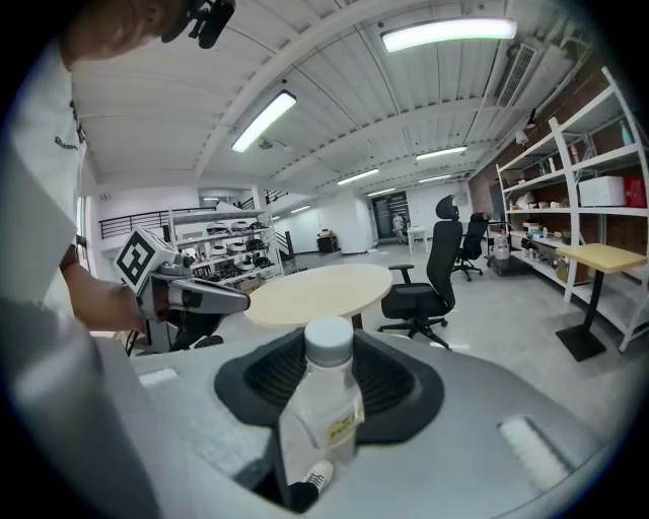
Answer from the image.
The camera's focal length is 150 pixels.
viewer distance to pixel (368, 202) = 5.36 m
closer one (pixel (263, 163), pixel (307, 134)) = pixel (307, 134)
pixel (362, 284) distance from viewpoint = 0.81 m
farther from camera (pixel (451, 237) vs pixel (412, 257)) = pixel (412, 257)
